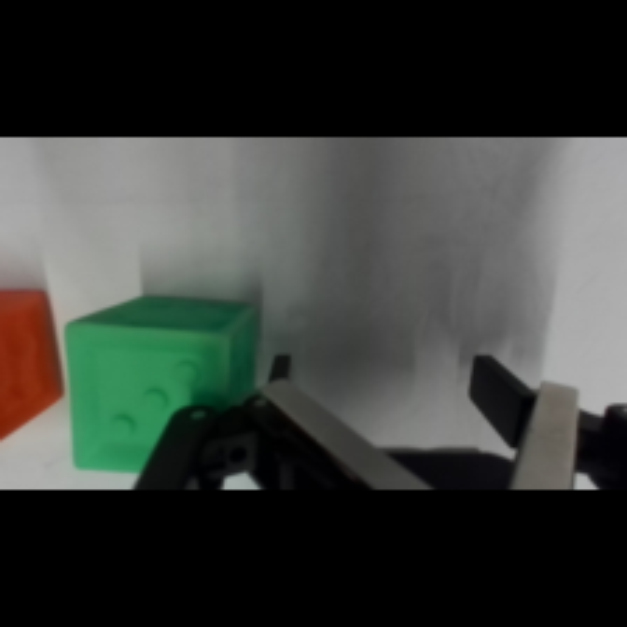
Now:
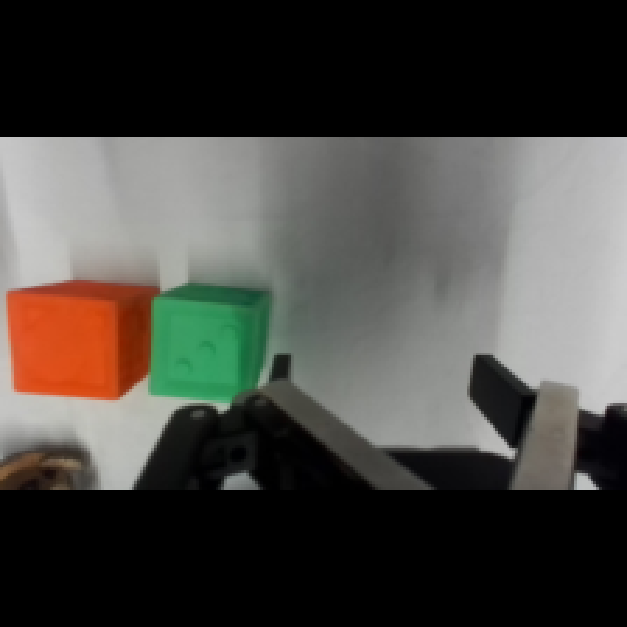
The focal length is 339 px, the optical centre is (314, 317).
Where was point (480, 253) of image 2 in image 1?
[461, 252]
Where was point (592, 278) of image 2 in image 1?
[614, 287]
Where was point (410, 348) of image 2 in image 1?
[365, 382]
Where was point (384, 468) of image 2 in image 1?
on the gripper
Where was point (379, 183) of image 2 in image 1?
[317, 151]
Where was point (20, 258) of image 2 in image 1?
out of view
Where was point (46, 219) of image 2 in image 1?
out of view
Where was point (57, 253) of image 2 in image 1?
out of view
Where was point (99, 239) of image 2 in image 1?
out of view
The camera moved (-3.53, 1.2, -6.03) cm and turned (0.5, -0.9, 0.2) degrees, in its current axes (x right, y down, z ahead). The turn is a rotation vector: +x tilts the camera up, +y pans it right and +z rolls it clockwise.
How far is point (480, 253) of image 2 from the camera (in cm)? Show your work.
In image 1: (461, 252)
Lens distortion: small
Without the rotation = (461, 252) rotated by (-0.5, 0.9, -0.2) degrees = (467, 254)
Disparity in x = 467 - 480 = -13 px
Pixels from centre = 467 - 314 = 153 px
Depth = (focal length × move right - pixels from centre × move ahead) / disparity = (339 × (-3.53) - 153 × (-6.03)) / (-13) = (-1196.67 - (-922.59)) / (-13) = -274.08 / (-13) = 21.1 cm
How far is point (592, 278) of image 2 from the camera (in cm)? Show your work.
In image 1: (614, 287)
Lens distortion: small
Without the rotation = (614, 287) rotated by (-0.5, 0.9, -0.2) degrees = (623, 289)
Disparity in x = 623 - 592 = 31 px
Pixels from centre = 623 - 314 = 309 px
Depth = (focal length × move right - pixels from centre × move ahead) / disparity = (339 × (-3.53) - 309 × (-6.03)) / 31 = (-1196.67 - (-1863.27)) / 31 = 666.6 / 31 = 21.5 cm
